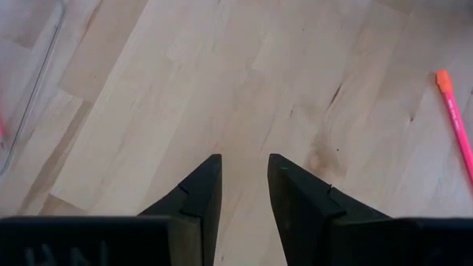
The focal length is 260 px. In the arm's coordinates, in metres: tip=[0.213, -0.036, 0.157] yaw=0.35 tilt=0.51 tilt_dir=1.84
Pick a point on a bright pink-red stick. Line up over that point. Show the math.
Bright pink-red stick: at (444, 79)
Where the gripper would land: (224, 168)
Offset right in the picture ≈ 0.246 m
Offset up in the picture ≈ 0.096 m
Picture right, in the arm's axes = (cos(yaw), sin(yaw)) = (cos(0.35), sin(0.35)) = (0.939, 0.343)
Picture up, in the arm's axes = (-sin(yaw), cos(yaw)) = (-0.343, 0.939)
Move = offset right × picture right + offset up × picture up = 0.246 × (0.939, 0.343) + 0.096 × (-0.343, 0.939) = (0.198, 0.175) m
New position = tip + move = (0.213, -0.036) + (0.198, 0.175) = (0.411, 0.139) m
Distance to move = √(0.198² + 0.175²) = 0.264 m
Lined up to begin with (within 0.02 m)? 0.264 ≥ 0.02, so no
